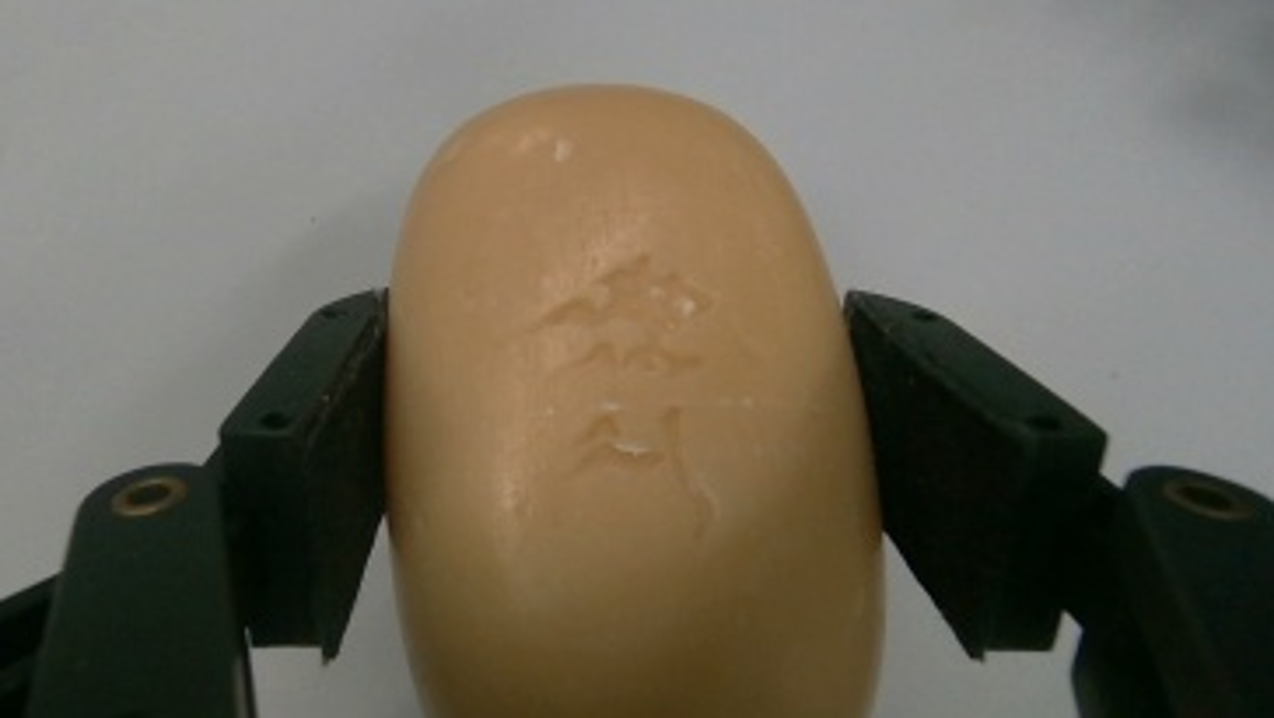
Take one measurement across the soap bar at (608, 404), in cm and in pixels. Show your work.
Physical span ≈ 5.3 cm
Endpoints: (386, 404), (859, 404)
Span in the image = 859 − 386 = 473 px
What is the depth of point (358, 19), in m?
0.20
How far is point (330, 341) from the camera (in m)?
0.09
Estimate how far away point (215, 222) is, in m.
0.17
